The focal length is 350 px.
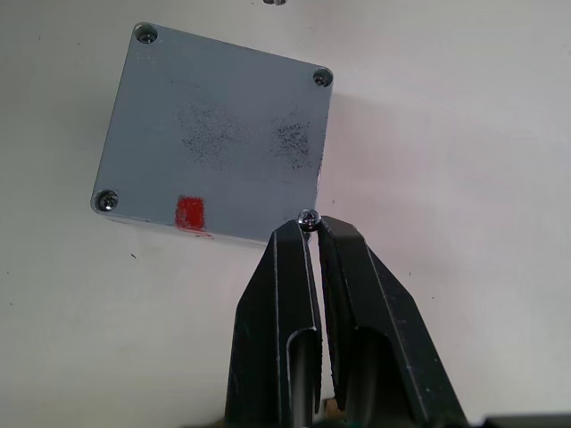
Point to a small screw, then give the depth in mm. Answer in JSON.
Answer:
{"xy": [309, 215], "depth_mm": 106}

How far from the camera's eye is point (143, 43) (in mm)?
130

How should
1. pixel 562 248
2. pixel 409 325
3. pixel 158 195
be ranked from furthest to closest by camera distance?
pixel 562 248
pixel 158 195
pixel 409 325

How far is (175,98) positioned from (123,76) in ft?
0.067

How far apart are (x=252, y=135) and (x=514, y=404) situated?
0.195 m

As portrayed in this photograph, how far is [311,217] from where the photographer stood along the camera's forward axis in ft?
0.345

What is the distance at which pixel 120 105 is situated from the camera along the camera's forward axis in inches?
4.92

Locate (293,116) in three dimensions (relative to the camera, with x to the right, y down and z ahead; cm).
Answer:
(0.3, -3.6, 13.4)

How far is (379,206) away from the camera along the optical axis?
188 mm

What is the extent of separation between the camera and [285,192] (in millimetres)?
129

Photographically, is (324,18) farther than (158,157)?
Yes

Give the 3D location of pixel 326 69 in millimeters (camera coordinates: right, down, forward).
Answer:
(16, -56, 138)

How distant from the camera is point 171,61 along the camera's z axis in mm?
130

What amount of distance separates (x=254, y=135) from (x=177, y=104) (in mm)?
31

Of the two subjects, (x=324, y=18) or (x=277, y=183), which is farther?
(x=324, y=18)

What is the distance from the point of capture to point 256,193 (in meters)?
0.127

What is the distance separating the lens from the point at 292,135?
13.3 cm

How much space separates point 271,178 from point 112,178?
0.056 metres
